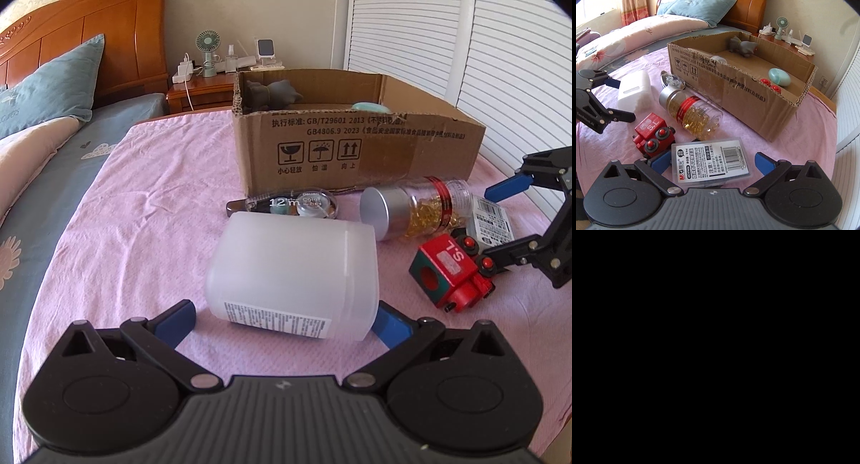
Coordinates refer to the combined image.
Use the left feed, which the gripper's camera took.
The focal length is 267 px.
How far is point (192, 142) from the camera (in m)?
0.31
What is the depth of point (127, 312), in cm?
14.8
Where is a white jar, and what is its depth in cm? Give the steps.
Position in the image: (293, 275)
Edge pixels: (209, 262), (378, 285)
Apparent size = sqrt((378 - 209)^2 + (285 - 262)^2) = 171 px
Actual size ≈ 8.2 cm
Distance from the camera = focal length * actual size / apparent size = 267 * 8.2 / 171 = 12.8 cm
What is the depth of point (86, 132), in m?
0.61
